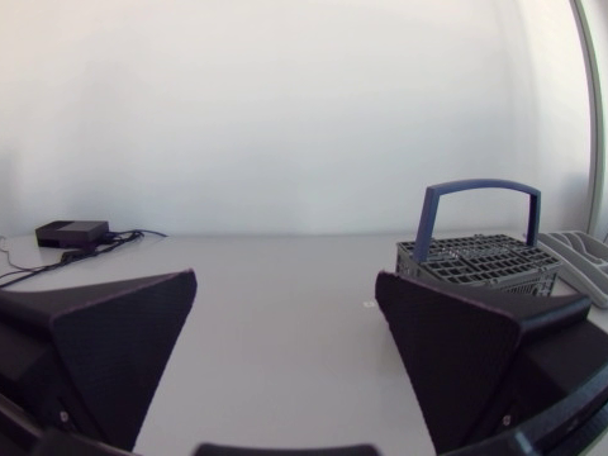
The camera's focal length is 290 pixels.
which farther the spot at (324, 266) vs the spot at (470, 157): the spot at (470, 157)
distance from camera to the spot at (397, 414): 23.5 centimeters
the spot at (270, 137) depth from viewpoint: 74.8 centimeters
distance from camera to the spot at (272, 449): 20.0 centimeters
deeper of the spot at (151, 346) and the spot at (90, 138): the spot at (90, 138)
